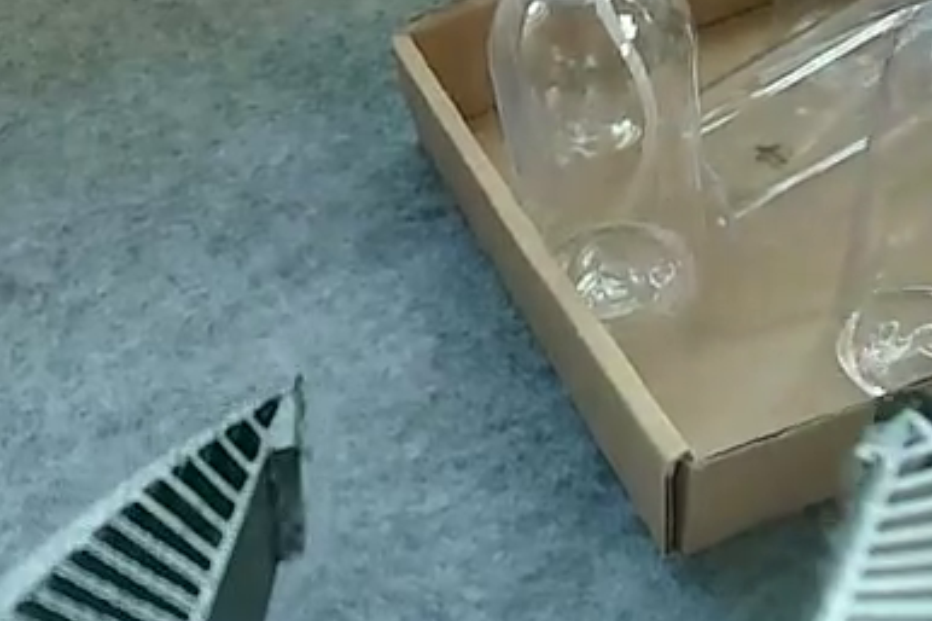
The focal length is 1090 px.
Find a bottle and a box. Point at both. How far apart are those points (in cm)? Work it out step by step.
Bottle: at (592, 51), depth ≈ 21.2 cm
Box: at (732, 450), depth ≈ 19.9 cm
Offset in the image plane ≈ 7.8 cm
Depth offset = 21.2 - 19.9 = 1.3 cm
Straight-line distance = √(offset in the image plane² + depth offset²) = √(7.8² + 1.3²) = 7.9 cm
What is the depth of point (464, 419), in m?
0.262
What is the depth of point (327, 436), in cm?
26.7
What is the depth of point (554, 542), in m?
0.237
